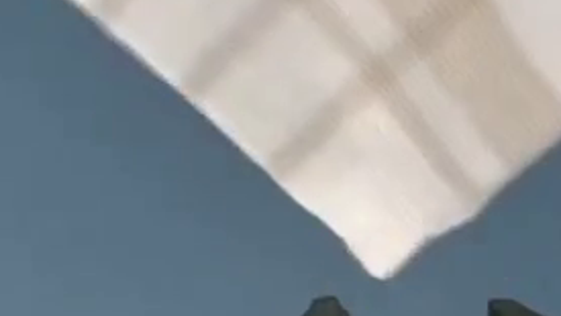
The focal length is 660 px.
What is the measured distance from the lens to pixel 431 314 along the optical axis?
213 mm

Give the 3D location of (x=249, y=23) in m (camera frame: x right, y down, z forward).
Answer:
(-0.007, -0.033, 0.168)

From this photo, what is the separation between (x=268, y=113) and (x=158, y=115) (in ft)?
0.096

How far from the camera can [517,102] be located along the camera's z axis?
0.173m

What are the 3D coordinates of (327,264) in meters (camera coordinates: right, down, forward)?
(0.015, 0.033, 0.206)

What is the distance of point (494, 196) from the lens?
0.620 feet

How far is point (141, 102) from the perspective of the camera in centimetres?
18.2

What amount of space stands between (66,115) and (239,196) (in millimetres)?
51

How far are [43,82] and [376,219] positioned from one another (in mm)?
97

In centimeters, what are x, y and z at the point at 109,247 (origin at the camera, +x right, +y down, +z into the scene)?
(-5.2, 2.8, 20.7)

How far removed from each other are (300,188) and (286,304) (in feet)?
0.150

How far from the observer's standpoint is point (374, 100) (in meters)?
0.176

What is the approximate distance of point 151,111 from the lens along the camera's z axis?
0.183 m

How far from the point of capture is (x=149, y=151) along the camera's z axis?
190 mm

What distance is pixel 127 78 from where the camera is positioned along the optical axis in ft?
0.588

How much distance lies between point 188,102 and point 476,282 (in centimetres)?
10.5

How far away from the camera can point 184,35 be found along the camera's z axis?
6.74 inches
